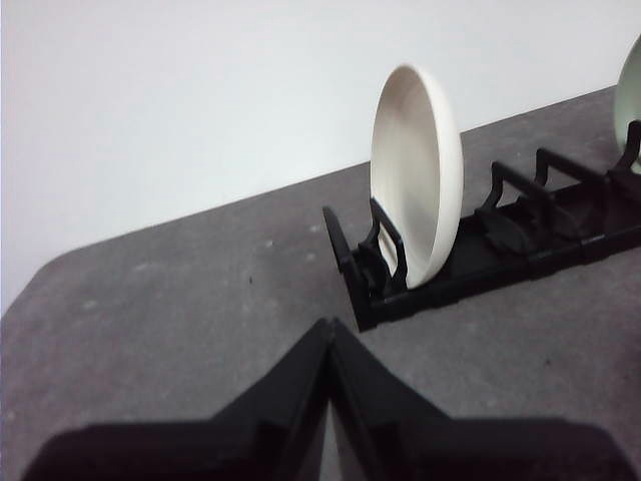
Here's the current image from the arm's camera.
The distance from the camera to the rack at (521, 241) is 0.430 meters.
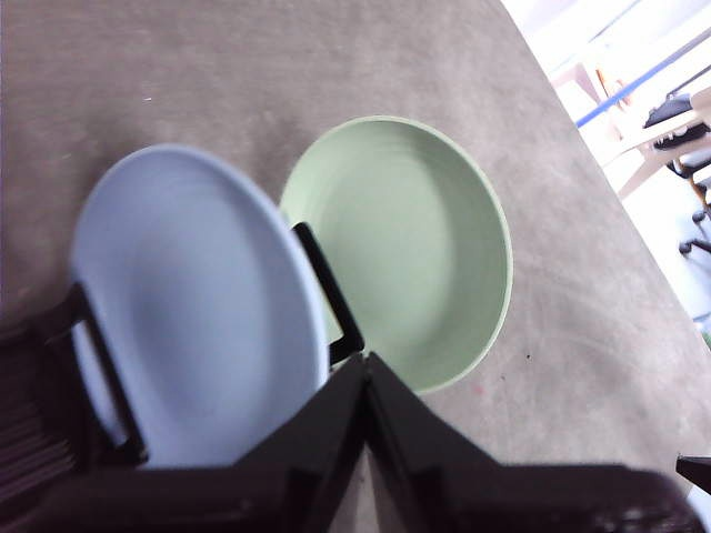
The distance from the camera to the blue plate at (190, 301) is 0.301 meters.
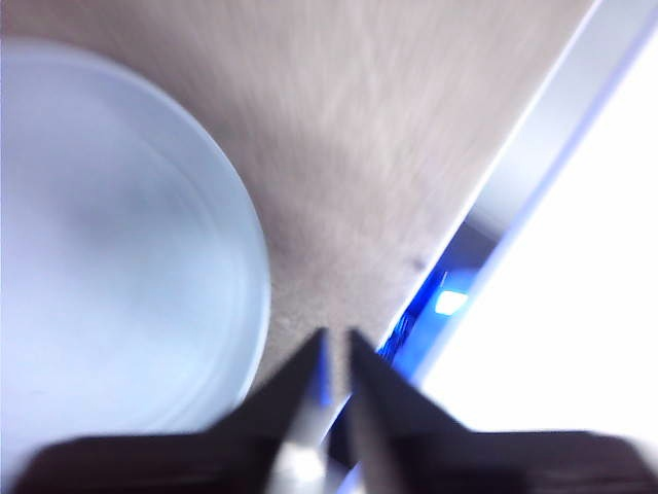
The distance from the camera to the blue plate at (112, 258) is 0.227 meters.
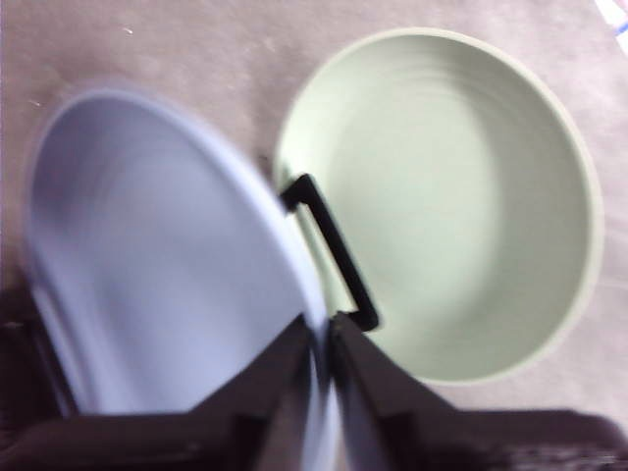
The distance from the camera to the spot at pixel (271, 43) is 0.400 meters.
